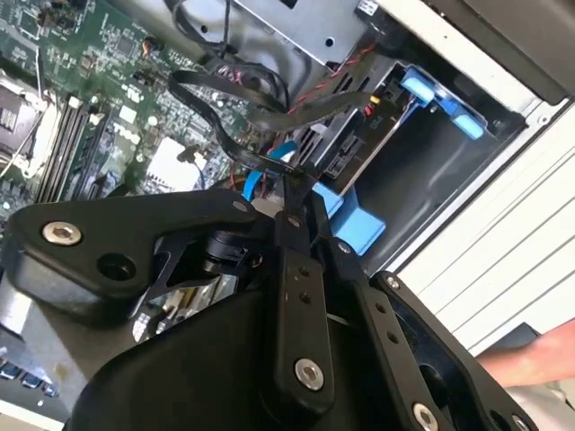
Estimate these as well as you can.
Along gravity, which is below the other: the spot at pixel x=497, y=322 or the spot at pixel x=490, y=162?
The spot at pixel x=497, y=322
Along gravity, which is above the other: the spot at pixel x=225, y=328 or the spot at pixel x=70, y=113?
The spot at pixel x=225, y=328
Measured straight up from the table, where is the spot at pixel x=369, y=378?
28.0 centimeters
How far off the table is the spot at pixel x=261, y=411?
29.4 centimeters
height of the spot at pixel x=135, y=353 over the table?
29.1 centimeters
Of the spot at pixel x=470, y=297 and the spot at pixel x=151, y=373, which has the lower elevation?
The spot at pixel x=470, y=297
